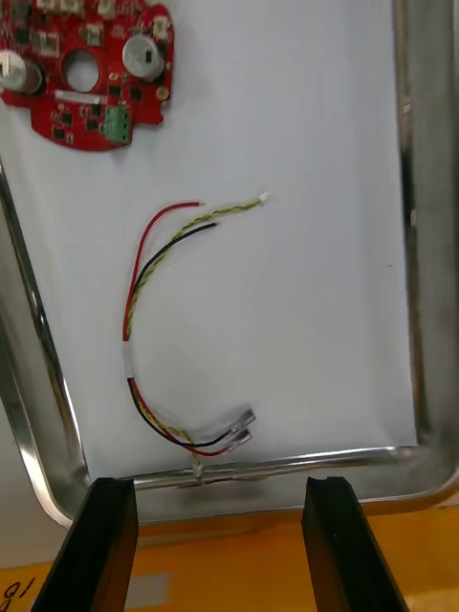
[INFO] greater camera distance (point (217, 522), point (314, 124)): Point (217, 522).
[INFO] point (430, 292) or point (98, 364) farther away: Point (98, 364).
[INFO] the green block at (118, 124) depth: 185 millimeters.
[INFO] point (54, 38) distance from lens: 182 millimeters.
